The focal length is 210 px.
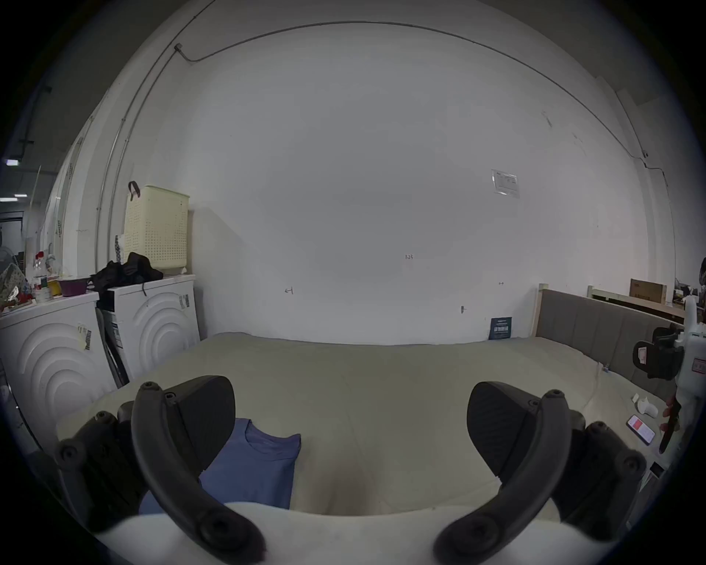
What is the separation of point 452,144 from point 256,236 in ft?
4.241

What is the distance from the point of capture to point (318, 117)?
3.246ft

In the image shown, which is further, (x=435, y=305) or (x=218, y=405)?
(x=435, y=305)

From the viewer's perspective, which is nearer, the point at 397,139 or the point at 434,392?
the point at 434,392

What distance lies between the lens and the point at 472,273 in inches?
42.49

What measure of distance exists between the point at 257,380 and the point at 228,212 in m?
0.978

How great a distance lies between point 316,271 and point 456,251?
784 mm

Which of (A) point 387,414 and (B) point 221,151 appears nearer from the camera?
(A) point 387,414

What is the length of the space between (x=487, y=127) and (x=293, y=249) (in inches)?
59.74

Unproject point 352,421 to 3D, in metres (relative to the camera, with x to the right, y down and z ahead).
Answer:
(-0.001, 0.380, 0.492)

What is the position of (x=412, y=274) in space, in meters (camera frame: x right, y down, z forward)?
(0.315, -0.049, 1.090)

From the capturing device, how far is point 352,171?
103.3 centimetres

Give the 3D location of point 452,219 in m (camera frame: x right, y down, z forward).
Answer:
(0.552, -0.357, 1.050)

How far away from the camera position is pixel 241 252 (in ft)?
3.628

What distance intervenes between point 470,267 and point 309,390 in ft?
3.407

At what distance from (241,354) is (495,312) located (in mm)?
1431

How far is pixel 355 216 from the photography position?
106.4cm

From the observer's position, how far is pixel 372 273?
3.595ft

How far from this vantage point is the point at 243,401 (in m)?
0.520

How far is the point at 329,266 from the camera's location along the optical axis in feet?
3.603

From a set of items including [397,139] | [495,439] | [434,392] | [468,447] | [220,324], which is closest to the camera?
[495,439]

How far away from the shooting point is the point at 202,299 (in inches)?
45.39

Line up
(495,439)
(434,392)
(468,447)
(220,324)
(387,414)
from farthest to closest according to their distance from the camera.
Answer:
(220,324)
(434,392)
(387,414)
(468,447)
(495,439)
